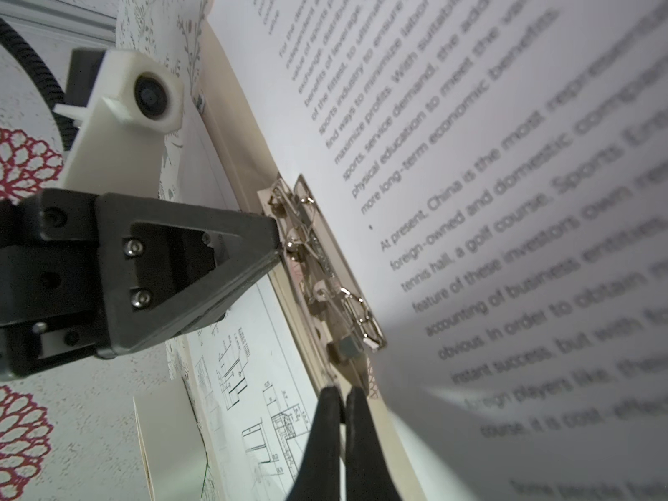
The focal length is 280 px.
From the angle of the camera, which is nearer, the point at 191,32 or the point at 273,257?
the point at 273,257

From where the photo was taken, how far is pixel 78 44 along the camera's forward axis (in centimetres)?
47.1

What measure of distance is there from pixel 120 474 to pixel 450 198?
0.77 metres

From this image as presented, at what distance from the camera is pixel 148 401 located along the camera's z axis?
0.39 meters

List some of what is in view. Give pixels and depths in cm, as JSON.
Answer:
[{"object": "metal clip", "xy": [323, 278], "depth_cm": 11.2}]

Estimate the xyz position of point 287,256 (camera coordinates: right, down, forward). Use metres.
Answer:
(-0.021, 0.002, 0.130)

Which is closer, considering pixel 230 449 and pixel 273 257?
pixel 273 257

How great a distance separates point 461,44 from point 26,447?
0.74 metres

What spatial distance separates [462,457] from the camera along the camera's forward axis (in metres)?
0.08

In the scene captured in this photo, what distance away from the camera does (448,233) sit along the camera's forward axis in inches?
2.74

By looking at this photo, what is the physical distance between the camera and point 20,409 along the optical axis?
0.47 metres

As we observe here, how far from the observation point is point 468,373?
73mm

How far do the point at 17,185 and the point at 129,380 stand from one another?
0.36m

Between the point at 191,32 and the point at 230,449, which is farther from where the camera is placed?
the point at 230,449

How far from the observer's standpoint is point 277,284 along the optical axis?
0.14 meters

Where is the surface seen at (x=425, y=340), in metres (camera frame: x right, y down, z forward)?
(0.027, 0.025, 0.081)

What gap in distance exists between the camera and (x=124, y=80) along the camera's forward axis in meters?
0.14

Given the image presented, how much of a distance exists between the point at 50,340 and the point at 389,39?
0.16 meters
